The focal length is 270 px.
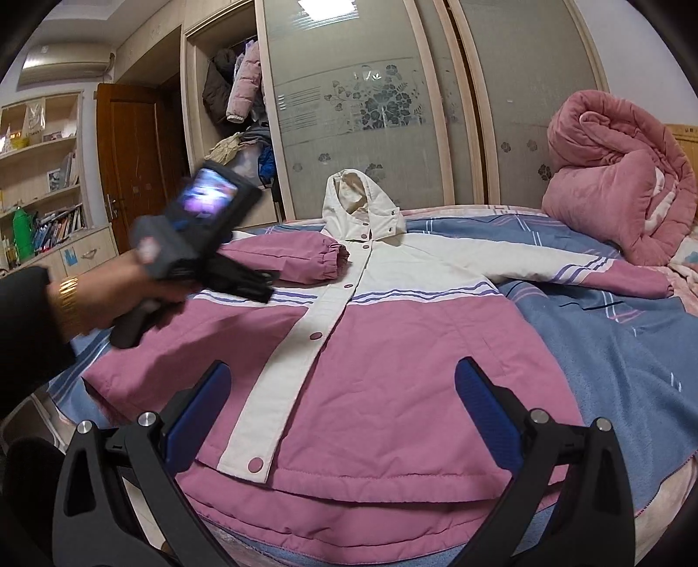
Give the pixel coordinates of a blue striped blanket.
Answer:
(620, 349)

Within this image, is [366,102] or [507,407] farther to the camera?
[366,102]

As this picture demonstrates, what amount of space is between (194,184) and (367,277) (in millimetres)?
335

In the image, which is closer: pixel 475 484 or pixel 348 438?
pixel 475 484

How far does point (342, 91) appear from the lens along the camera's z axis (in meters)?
1.016

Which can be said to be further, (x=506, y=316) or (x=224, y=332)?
(x=224, y=332)

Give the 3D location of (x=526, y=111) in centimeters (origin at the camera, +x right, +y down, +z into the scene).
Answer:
(83.9, -80.1, 83.2)

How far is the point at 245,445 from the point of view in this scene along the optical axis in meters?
0.187

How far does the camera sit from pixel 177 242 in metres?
0.185

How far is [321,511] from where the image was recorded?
14.3cm

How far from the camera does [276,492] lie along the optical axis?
0.157m

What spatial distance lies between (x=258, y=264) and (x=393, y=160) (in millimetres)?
913

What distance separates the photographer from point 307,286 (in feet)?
1.564

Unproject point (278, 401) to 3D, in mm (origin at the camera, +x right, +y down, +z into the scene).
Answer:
(-61, 106, 224)

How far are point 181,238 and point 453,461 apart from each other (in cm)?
26.4

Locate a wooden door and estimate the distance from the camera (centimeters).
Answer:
[131,166], 148.3 centimeters

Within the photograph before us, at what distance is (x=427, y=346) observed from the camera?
0.253 meters

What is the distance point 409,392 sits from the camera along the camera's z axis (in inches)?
8.02

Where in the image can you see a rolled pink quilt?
(620, 183)

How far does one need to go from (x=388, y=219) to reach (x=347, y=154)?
2.276 feet
